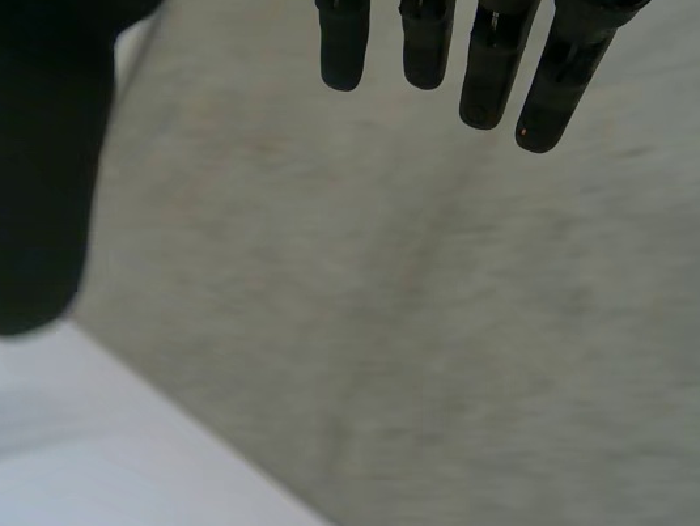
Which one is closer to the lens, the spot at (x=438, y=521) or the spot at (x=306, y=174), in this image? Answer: Looking at the spot at (x=438, y=521) and the spot at (x=306, y=174), the camera sits closer to the spot at (x=438, y=521).
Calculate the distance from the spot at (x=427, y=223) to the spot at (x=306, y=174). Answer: The 3D distance between the spot at (x=427, y=223) and the spot at (x=306, y=174) comes to 0.185 meters.
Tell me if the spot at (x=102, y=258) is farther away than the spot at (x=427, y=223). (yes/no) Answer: Yes.
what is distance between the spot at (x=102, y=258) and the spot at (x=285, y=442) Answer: Taking depth into account, the spot at (x=102, y=258) and the spot at (x=285, y=442) are 0.436 meters apart.
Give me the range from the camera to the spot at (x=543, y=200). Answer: In this image, the depth of the spot at (x=543, y=200) is roughly 0.614 meters.
